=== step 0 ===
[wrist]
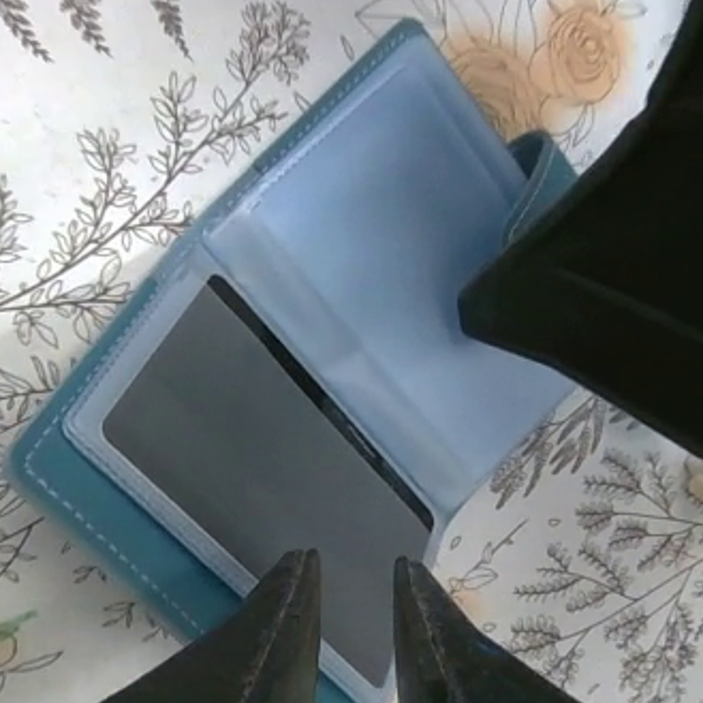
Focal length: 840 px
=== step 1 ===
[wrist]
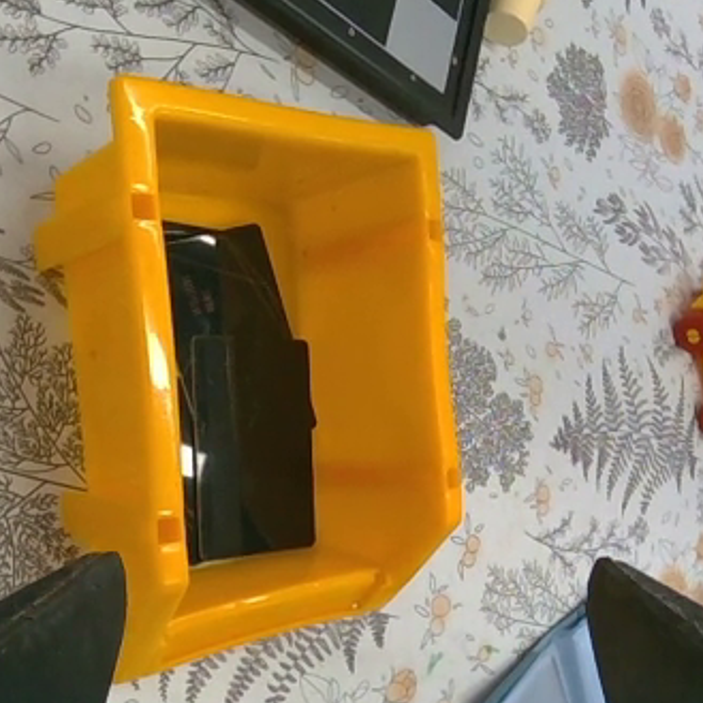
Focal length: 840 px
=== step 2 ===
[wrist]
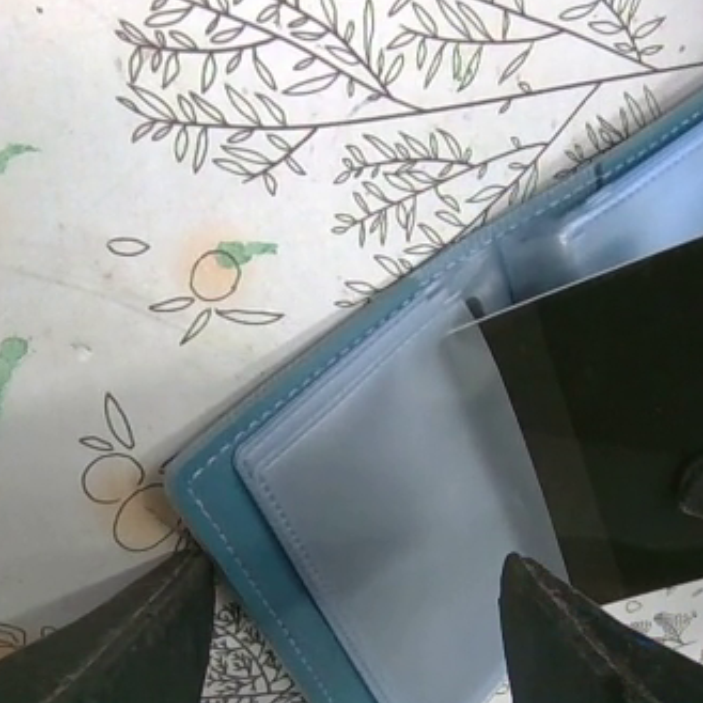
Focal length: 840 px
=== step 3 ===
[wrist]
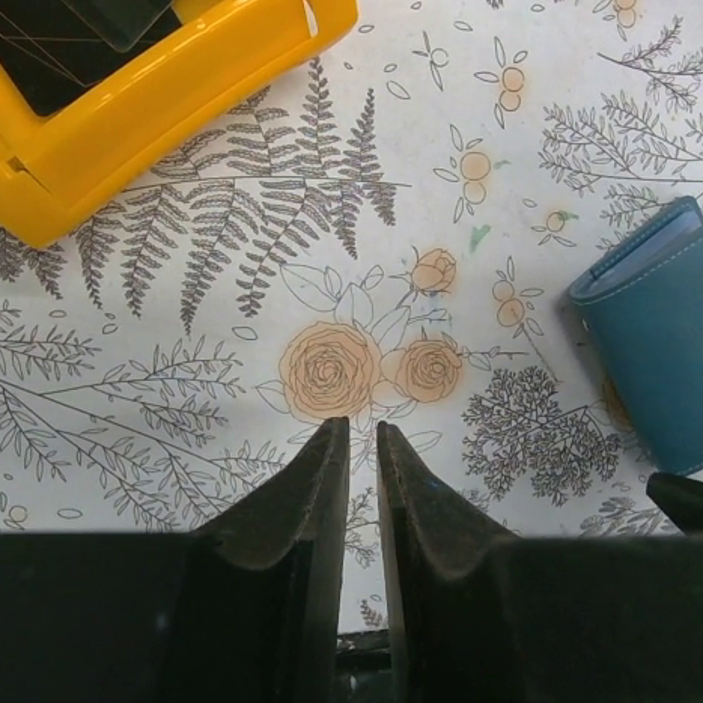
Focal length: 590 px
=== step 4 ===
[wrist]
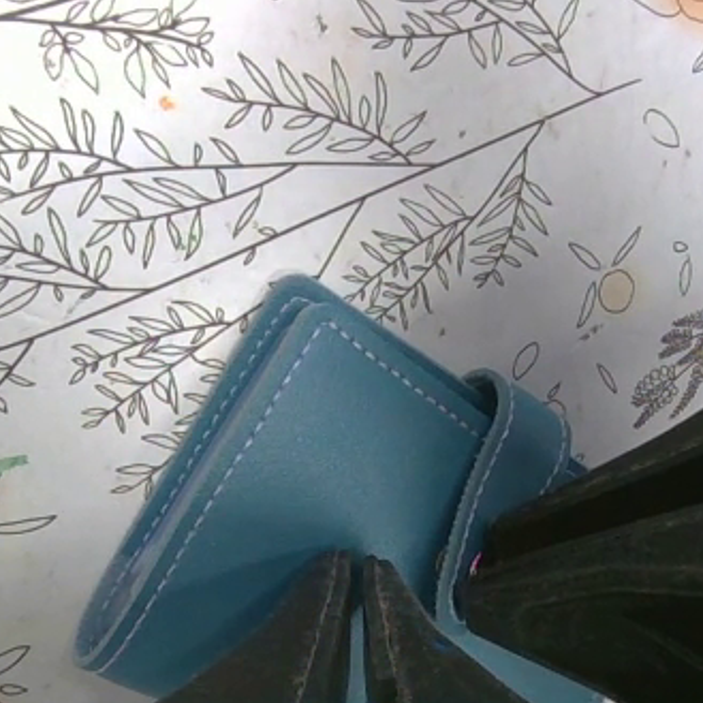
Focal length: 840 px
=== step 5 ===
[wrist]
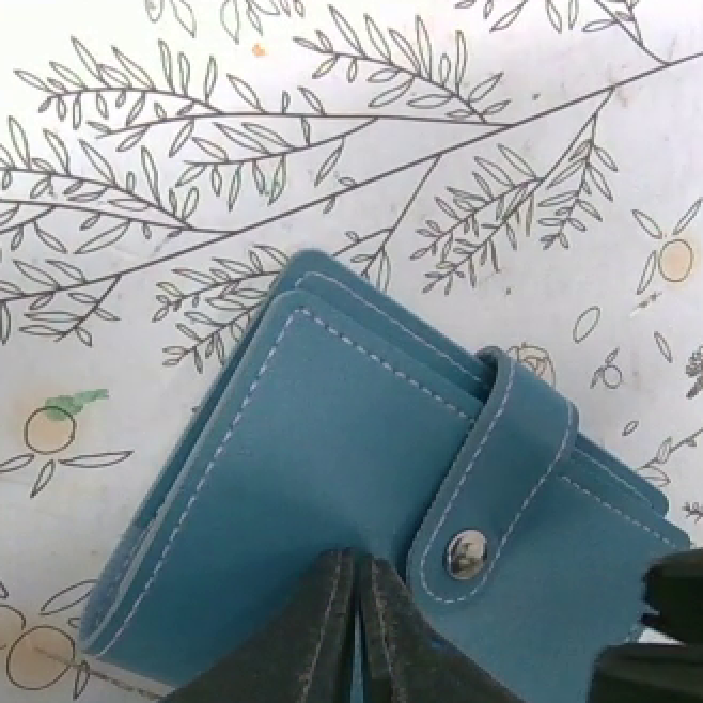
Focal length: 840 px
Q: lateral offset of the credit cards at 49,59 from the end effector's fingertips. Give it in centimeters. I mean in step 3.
It comes to 9.5 cm to the left.
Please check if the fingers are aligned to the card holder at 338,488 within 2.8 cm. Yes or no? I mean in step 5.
Yes
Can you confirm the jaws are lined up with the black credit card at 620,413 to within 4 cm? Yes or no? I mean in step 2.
No
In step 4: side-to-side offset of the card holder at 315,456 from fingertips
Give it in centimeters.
That's 0.7 cm to the left.
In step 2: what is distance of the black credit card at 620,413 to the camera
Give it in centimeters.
Somewhere near 16.6 cm.
